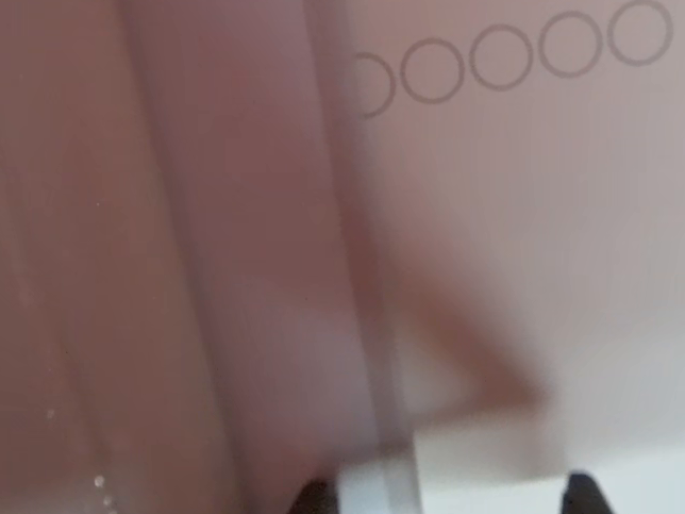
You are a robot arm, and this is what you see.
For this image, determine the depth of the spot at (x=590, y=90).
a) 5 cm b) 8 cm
b)
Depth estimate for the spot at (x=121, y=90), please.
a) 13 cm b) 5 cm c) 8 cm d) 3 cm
c)
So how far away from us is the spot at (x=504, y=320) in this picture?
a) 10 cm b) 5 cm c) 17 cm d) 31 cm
a)
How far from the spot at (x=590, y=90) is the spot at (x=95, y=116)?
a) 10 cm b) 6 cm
b)
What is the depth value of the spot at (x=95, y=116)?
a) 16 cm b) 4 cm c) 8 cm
c)
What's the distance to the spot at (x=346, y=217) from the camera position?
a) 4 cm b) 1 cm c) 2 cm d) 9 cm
d)
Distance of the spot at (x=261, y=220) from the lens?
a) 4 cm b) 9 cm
b)
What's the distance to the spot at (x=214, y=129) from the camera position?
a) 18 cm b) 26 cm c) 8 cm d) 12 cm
c)
